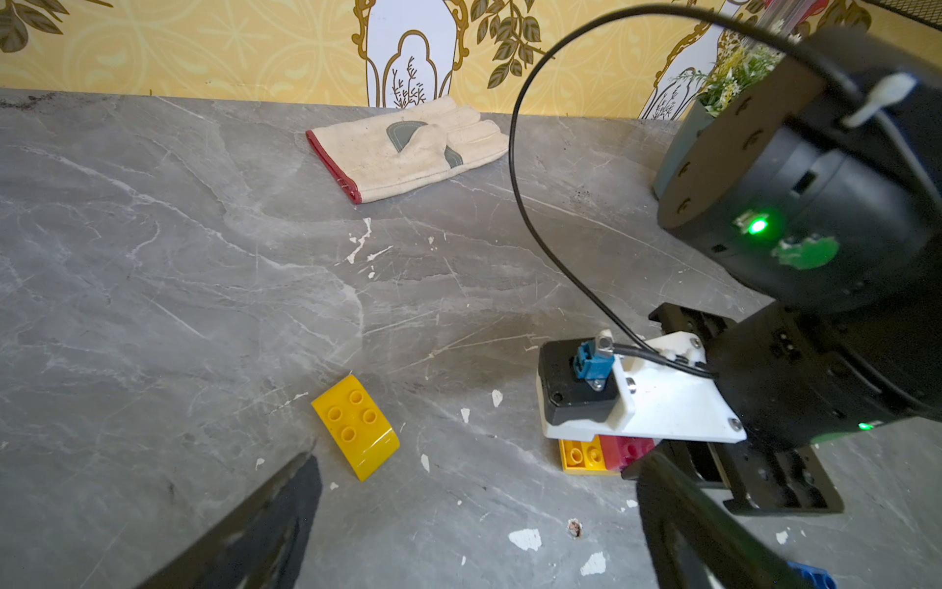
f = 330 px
**Question:** side-to-side offset of the loose yellow brick from fingertips
Use centimetres.
**Answer:** left by 7.9 centimetres

**Question:** What's the approach-axis offset to the loose yellow brick from the fingertips (centimetres)?
**Answer:** 9.3 centimetres

